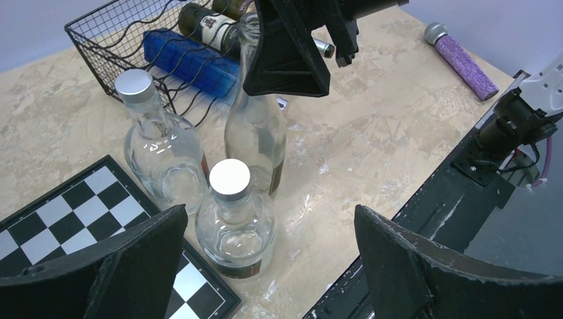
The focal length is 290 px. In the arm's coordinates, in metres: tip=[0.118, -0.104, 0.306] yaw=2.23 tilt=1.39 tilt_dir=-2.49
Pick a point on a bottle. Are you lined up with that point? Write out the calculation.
Bottle: pixel (235, 217)
Going straight down, the gripper lands at: (261, 289)
Gap right in the image ≈ -0.028 m
Gap up in the image ≈ 0.034 m
Image right, in the arm's axes = (cos(yaw), sin(yaw)) = (cos(2.23), sin(2.23)) = (-0.612, 0.790)
Image up, in the arm's axes = (-sin(yaw), cos(yaw)) = (-0.790, -0.612)
Move = gap right · image right + gap up · image up = -0.028 · (-0.612, 0.790) + 0.034 · (-0.790, -0.612) = (-0.010, -0.043) m
New position = tip + move = (0.118, -0.104) + (-0.010, -0.043) = (0.108, -0.147) m
Length of the move = √((-0.010)² + (-0.043)²) = 0.044 m
Lined up (within 0.02 m)? 0.044 ≥ 0.02, so no
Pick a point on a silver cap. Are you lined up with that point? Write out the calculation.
Silver cap: pixel (135, 88)
Going straight down, the gripper lands at: (261, 289)
Gap right in the image ≈ -0.124 m
Gap up in the image ≈ 0.135 m
Image right, in the arm's axes = (cos(yaw), sin(yaw)) = (cos(2.23), sin(2.23)) = (-0.612, 0.790)
Image up, in the arm's axes = (-sin(yaw), cos(yaw)) = (-0.790, -0.612)
Move = gap right · image right + gap up · image up = -0.124 · (-0.612, 0.790) + 0.135 · (-0.790, -0.612) = (-0.031, -0.181) m
New position = tip + move = (0.118, -0.104) + (-0.031, -0.181) = (0.087, -0.285) m
Length of the move = √((-0.031)² + (-0.181)²) = 0.184 m
Lined up (within 0.02 m)? 0.184 ≥ 0.02, so no
